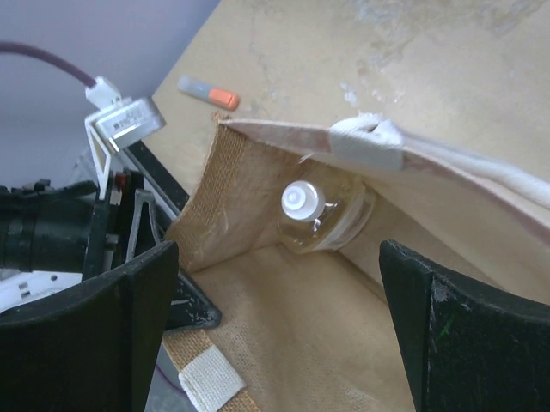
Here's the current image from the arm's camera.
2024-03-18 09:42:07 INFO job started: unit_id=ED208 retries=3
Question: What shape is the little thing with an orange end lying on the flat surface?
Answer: Long and thin

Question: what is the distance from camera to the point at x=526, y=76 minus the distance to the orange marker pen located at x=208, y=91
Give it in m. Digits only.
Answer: -0.142

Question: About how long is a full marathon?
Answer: A full marathon is about 42.2 kilometres long.

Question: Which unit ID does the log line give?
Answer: The log line gives the unit ID as ED208.

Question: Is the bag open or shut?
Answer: Open

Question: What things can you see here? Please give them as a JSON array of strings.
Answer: ["tan bag with white handles", "bottle with a white cap", "grey and orange pen-like object", "black gripper fingers", "small silver device with a cable"]

